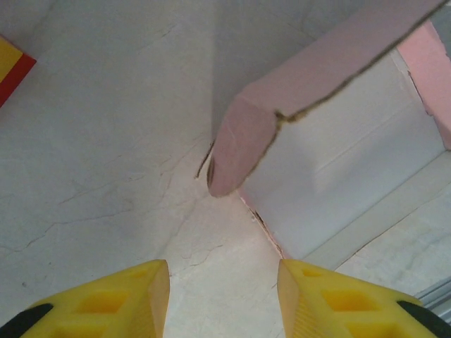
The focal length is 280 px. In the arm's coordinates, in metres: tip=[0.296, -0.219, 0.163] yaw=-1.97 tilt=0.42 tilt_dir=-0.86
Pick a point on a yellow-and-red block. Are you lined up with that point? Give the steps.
Yellow-and-red block: at (16, 63)
Going straight down, the gripper lands at: (189, 198)
Offset right in the image ≈ -0.116 m
Offset up in the image ≈ 0.100 m
Image right, in the arm's axes = (cos(yaw), sin(yaw)) = (cos(-1.97), sin(-1.97)) = (-0.389, -0.921)
Image up, in the arm's axes = (-sin(yaw), cos(yaw)) = (0.921, -0.389)
Move = offset right × image right + offset up × image up = -0.116 × (-0.389, -0.921) + 0.100 × (0.921, -0.389) = (0.137, 0.068) m
Target = tip + move = (0.296, -0.219) + (0.137, 0.068) = (0.433, -0.151) m
Length of the move = √(0.137² + 0.068²) = 0.153 m
Lined up (within 0.02 m)? 0.153 ≥ 0.02, so no
